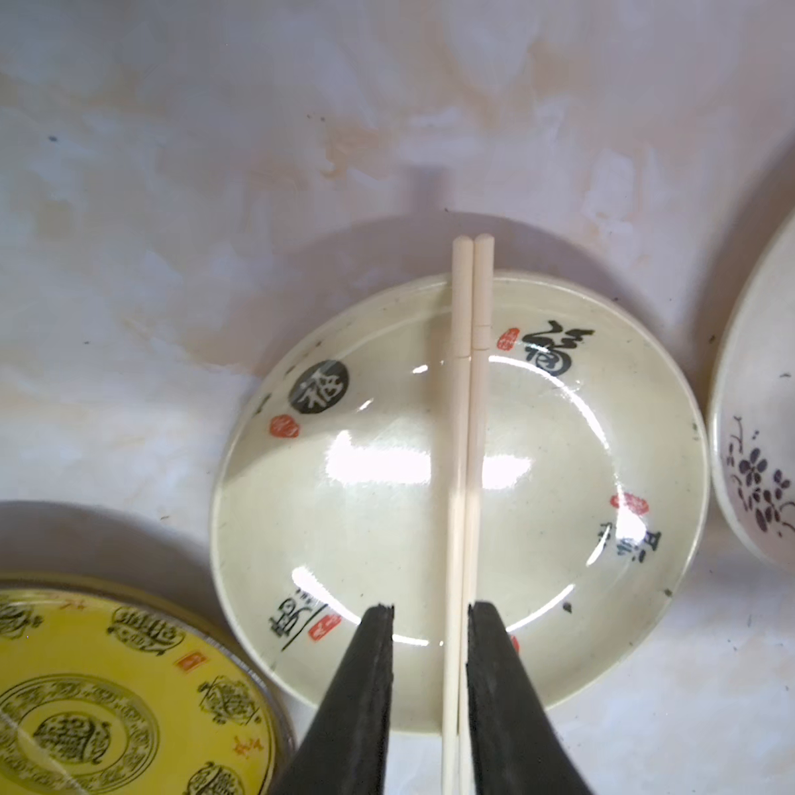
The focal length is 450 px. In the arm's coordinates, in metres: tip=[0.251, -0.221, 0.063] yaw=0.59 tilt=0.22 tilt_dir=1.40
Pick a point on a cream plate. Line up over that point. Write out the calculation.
Cream plate: pixel (330, 501)
Where the gripper would land: (400, 496)
Offset right in the image ≈ -0.022 m
Offset up in the image ≈ 0.001 m
Image right, in the arm's axes = (cos(yaw), sin(yaw)) = (cos(0.59), sin(0.59)) = (0.831, 0.556)
Image up, in the arm's axes = (-sin(yaw), cos(yaw)) = (-0.556, 0.831)
Move = offset right × image right + offset up × image up = -0.022 × (0.831, 0.556) + 0.001 × (-0.556, 0.831) = (-0.019, -0.011) m
New position = tip + move = (0.251, -0.221) + (-0.019, -0.011) = (0.232, -0.232) m
Length of the move = √((-0.019)² + (-0.011)²) = 0.022 m
Lined up before moving (within 0.02 m)? 0.022 ≥ 0.02, so no
